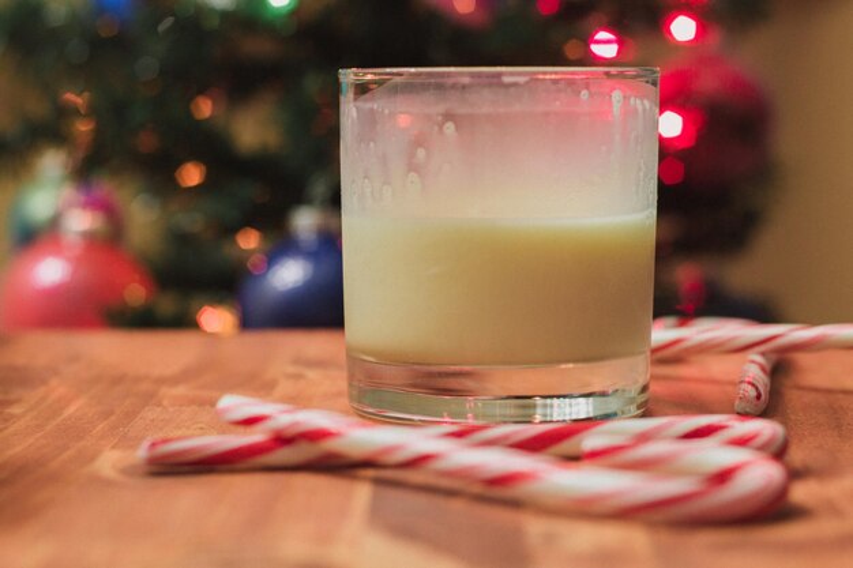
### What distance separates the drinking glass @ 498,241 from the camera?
Close to 46.1 centimeters.

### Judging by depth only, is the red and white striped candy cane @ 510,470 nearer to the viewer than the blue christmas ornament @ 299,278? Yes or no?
Yes

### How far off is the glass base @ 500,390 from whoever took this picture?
The depth is 46.7 centimeters.

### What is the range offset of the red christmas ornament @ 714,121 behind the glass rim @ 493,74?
by 52.8 centimeters

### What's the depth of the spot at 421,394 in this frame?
The spot at 421,394 sits about 47.3 centimeters away.

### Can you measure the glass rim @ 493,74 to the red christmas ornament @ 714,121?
That's roughly 54.6 centimeters.

